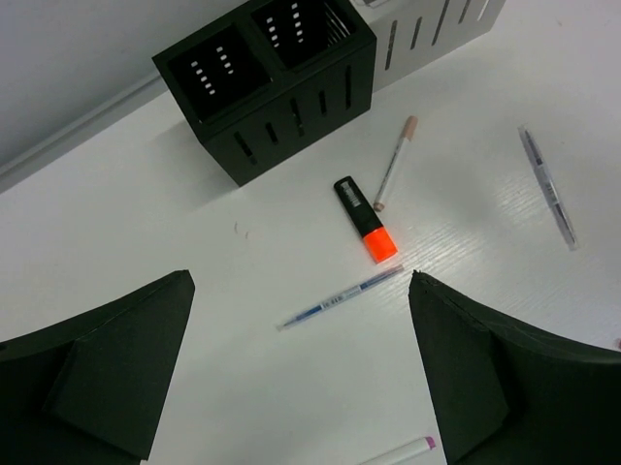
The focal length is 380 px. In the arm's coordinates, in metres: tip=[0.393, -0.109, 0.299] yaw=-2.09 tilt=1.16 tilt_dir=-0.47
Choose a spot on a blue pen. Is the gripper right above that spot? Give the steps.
Blue pen: at (354, 291)
Where the gripper would land: (339, 320)
Error right in the picture ≈ 0.017 m
Error up in the picture ≈ 0.032 m
Picture right, in the arm's axes = (cos(yaw), sin(yaw)) = (cos(-2.09), sin(-2.09)) = (-0.496, -0.868)
Picture up, in the arm's axes = (-sin(yaw), cos(yaw)) = (0.868, -0.496)
Move = error right · picture right + error up · picture up = 0.017 · (-0.496, -0.868) + 0.032 · (0.868, -0.496) = (0.019, -0.031) m
Target = tip + move = (0.393, -0.109) + (0.019, -0.031) = (0.412, -0.140) m
Length of the move = √(0.019² + (-0.031)²) = 0.036 m
Lined up (within 0.02 m)? 0.036 ≥ 0.02, so no
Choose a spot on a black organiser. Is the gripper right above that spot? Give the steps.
Black organiser: at (273, 77)
Where the gripper would land: (339, 320)
Error right in the picture ≈ -0.046 m
Error up in the picture ≈ 0.209 m
Picture right, in the arm's axes = (cos(yaw), sin(yaw)) = (cos(-2.09), sin(-2.09)) = (-0.496, -0.868)
Picture up, in the arm's axes = (-sin(yaw), cos(yaw)) = (0.868, -0.496)
Move = error right · picture right + error up · picture up = -0.046 · (-0.496, -0.868) + 0.209 · (0.868, -0.496) = (0.204, -0.064) m
Target = tip + move = (0.393, -0.109) + (0.204, -0.064) = (0.597, -0.173) m
Length of the move = √(0.204² + (-0.064)²) = 0.214 m
Lined up (within 0.02 m)? 0.214 ≥ 0.02, so no
